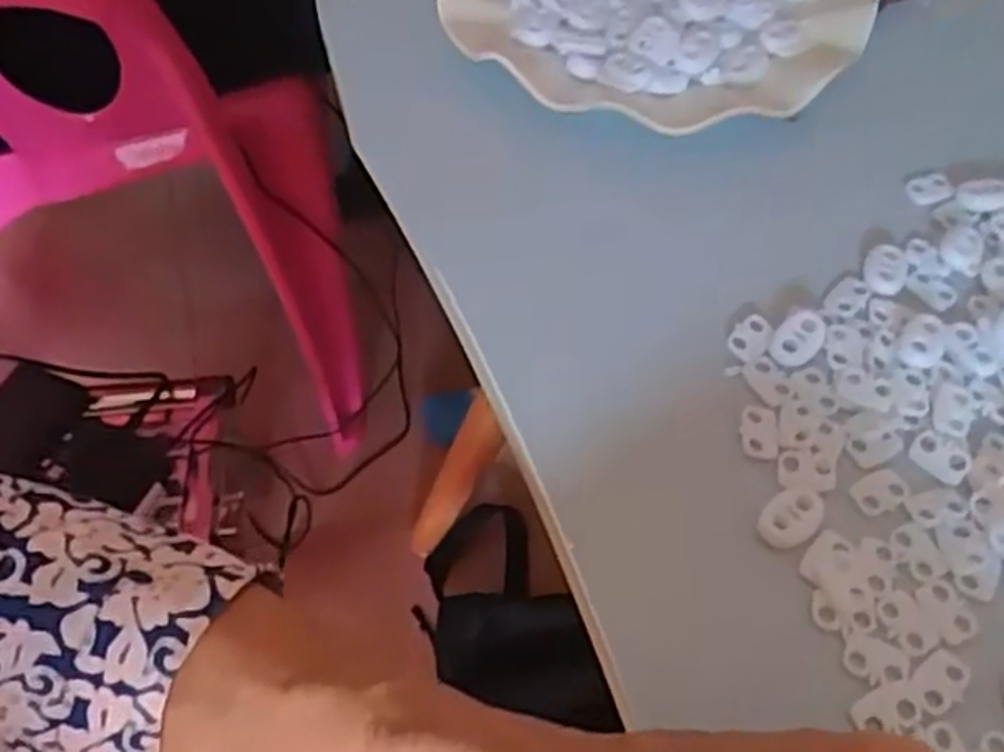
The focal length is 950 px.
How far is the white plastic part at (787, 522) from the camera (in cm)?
28.6
